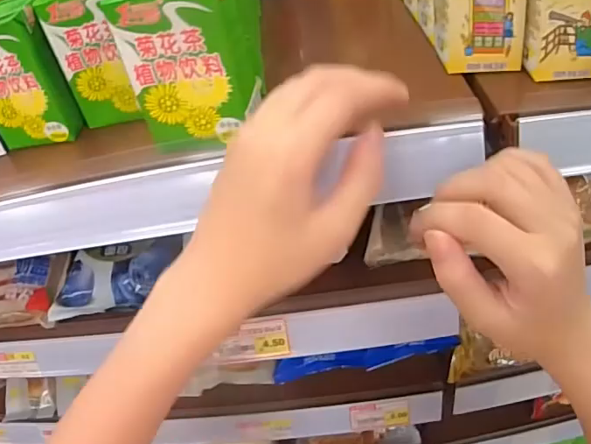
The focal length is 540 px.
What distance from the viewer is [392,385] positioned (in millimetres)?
586

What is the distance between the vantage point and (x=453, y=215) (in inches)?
9.42

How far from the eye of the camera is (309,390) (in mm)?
592

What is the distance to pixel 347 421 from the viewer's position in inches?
23.70

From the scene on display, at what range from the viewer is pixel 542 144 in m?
0.309

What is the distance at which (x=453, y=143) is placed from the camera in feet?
1.002

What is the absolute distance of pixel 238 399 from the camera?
23.58 inches

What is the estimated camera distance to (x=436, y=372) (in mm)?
585
